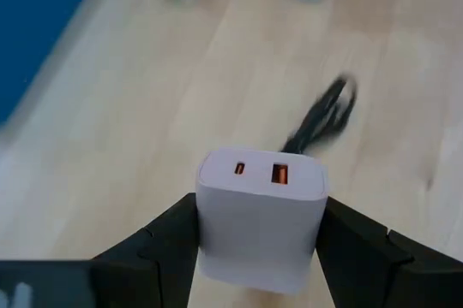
### In the real world, how wide is the white charger block?
0.038 m

